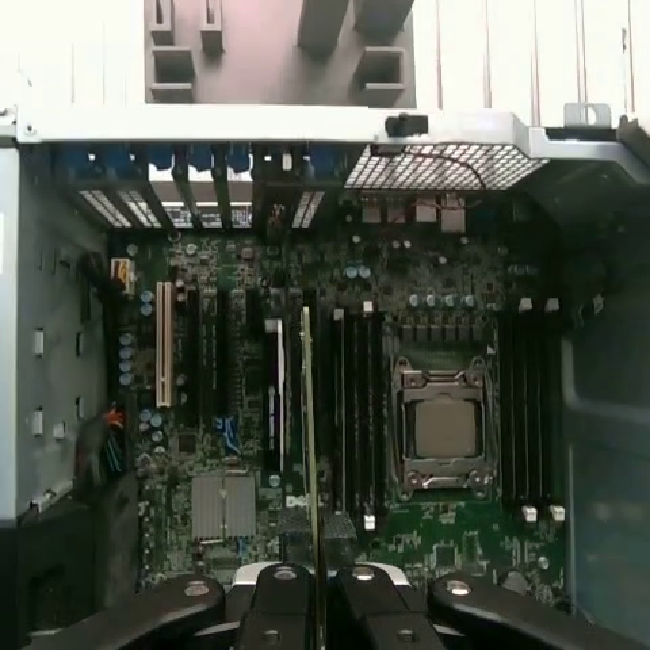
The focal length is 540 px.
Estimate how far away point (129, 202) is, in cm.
31.1
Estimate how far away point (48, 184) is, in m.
0.266
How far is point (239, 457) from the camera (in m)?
0.380
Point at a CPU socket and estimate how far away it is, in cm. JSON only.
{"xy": [442, 439], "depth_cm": 38.1}
